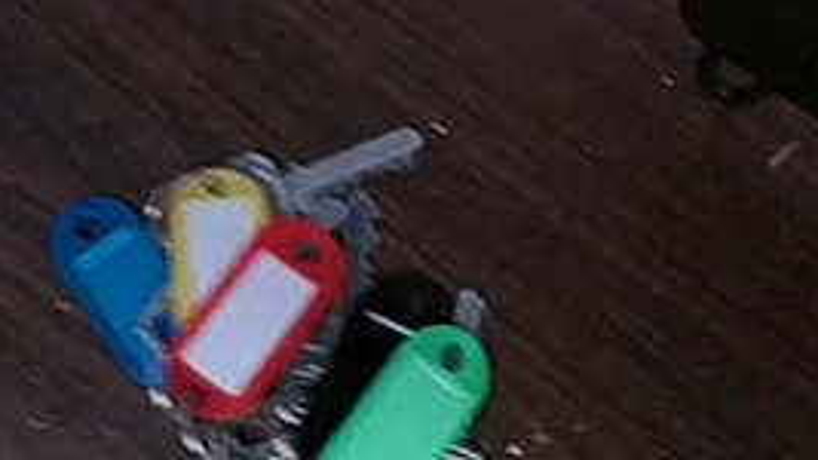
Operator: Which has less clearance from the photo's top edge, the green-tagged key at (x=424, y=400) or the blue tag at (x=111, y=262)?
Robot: the blue tag
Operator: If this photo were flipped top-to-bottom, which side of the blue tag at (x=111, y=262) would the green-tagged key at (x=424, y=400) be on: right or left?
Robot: right
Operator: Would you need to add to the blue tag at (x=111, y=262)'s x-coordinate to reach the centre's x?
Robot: yes
